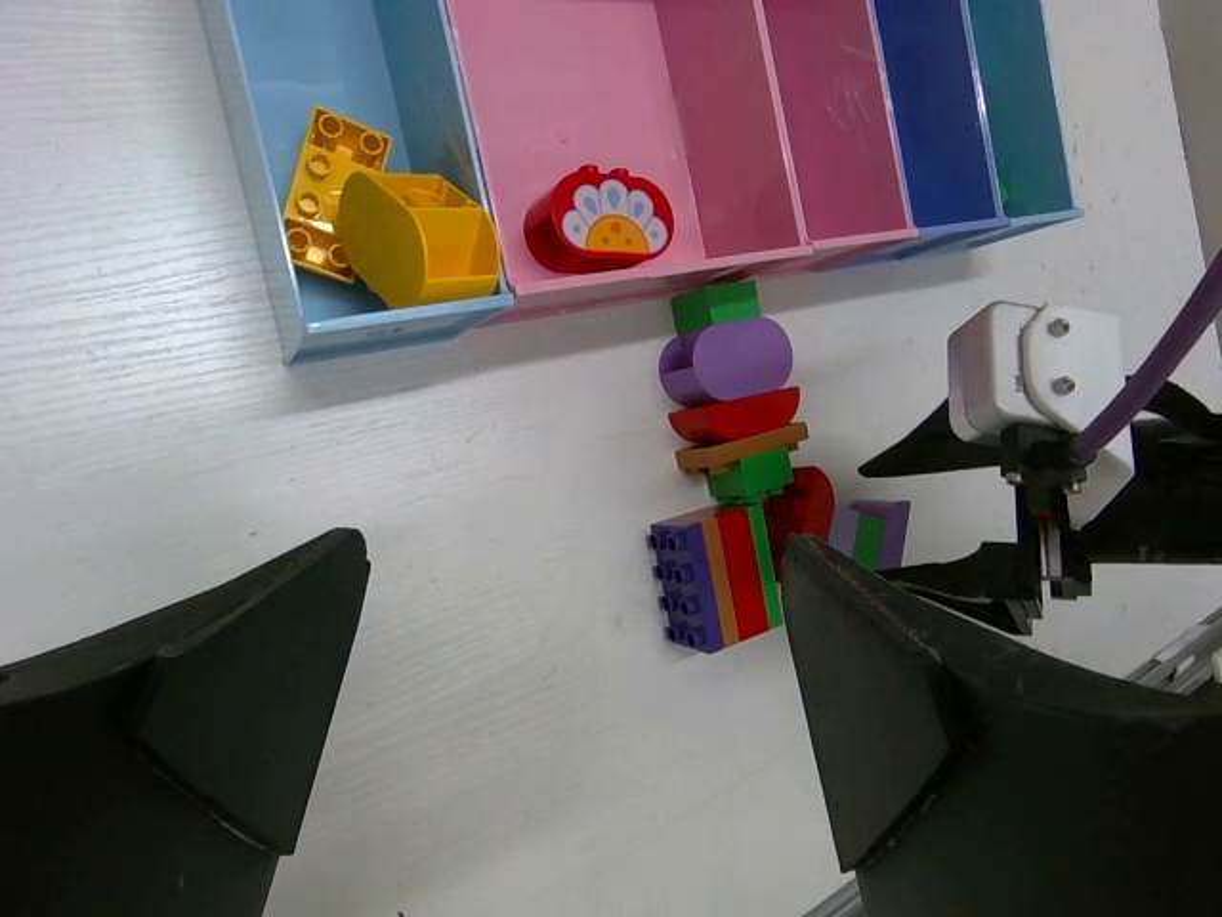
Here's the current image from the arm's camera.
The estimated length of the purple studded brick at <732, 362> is 70 mm.
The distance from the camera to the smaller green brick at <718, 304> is 371 mm.
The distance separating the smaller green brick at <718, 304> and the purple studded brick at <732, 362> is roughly 29 mm.
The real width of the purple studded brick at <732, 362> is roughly 37 mm.
